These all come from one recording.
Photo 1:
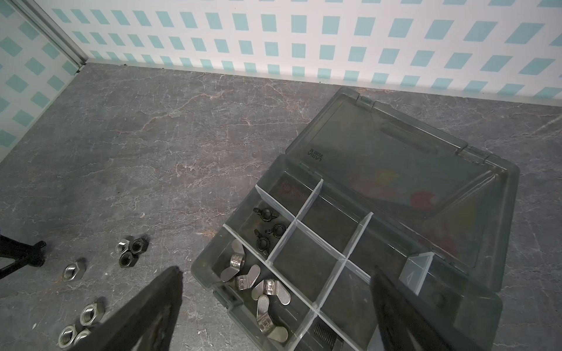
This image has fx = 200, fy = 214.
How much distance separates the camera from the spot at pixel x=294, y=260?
Depth: 28.3 centimeters.

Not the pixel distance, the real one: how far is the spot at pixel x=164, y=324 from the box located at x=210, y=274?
20.8 centimeters or so.

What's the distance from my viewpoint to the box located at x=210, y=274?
I'd say 27.3 centimeters.

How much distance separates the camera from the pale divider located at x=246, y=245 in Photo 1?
Around 24.5 centimeters.

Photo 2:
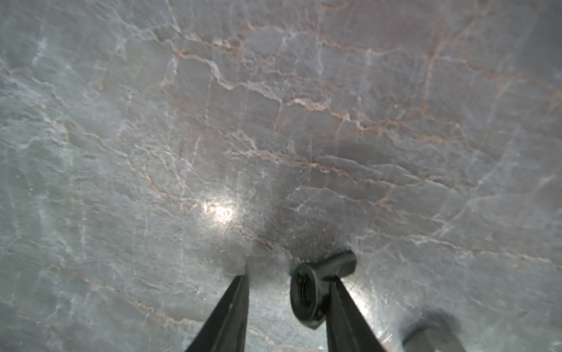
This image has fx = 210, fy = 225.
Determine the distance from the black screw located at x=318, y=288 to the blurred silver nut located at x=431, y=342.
My estimate is 5.6 centimeters.

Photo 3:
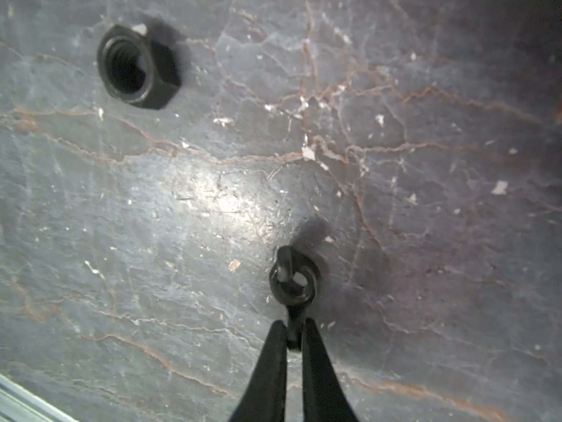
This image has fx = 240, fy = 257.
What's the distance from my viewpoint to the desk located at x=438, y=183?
7.7 centimeters or so.

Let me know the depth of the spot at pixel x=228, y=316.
That's 11.3 centimeters.

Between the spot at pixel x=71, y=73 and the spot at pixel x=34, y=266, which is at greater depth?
My answer is the spot at pixel x=34, y=266.

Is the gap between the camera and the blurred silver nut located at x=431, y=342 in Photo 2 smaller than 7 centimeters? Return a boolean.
false

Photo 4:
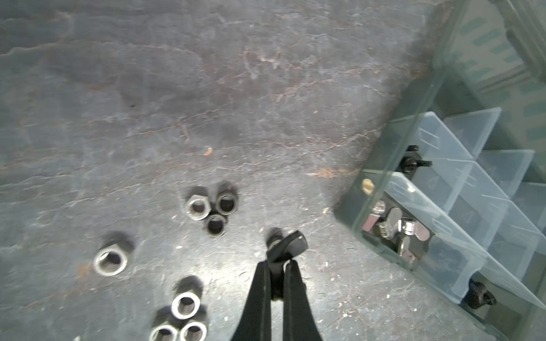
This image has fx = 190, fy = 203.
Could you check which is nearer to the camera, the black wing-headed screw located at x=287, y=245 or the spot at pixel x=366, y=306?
The black wing-headed screw located at x=287, y=245, I think.

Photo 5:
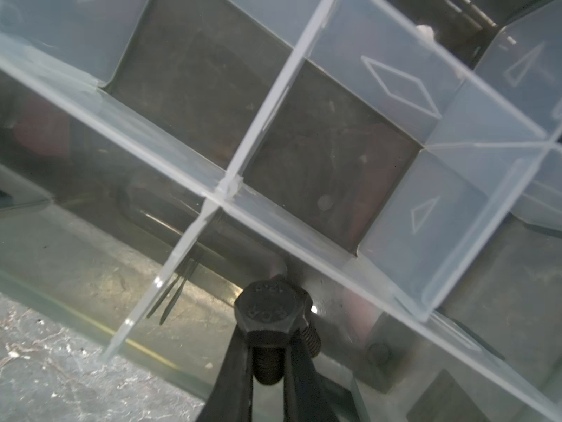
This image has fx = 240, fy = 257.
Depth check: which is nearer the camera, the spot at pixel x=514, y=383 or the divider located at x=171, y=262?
The divider located at x=171, y=262 is nearer.

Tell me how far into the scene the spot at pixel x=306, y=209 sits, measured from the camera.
12.7 centimeters or so.

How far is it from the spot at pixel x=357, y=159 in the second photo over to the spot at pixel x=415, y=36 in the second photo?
That's roughly 4.4 centimeters.

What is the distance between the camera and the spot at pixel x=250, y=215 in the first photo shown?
Somewhere near 31.3 centimeters.

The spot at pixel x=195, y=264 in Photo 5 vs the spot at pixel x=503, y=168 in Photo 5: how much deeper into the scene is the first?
That's about 4.9 centimeters.

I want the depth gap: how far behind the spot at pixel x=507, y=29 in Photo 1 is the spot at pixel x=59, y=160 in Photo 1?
10.4 centimeters.

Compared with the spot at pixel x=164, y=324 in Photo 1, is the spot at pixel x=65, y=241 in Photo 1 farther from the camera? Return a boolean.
true

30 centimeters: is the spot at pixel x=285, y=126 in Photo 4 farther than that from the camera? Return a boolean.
false

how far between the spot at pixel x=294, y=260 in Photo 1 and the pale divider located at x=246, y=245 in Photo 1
Looks like 8.1 centimeters.

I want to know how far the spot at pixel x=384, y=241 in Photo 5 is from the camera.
Approximately 11.3 centimeters.

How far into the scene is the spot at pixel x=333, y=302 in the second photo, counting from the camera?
8.2 centimeters or so.

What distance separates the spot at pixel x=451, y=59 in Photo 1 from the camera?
It's about 36.5 centimeters away.

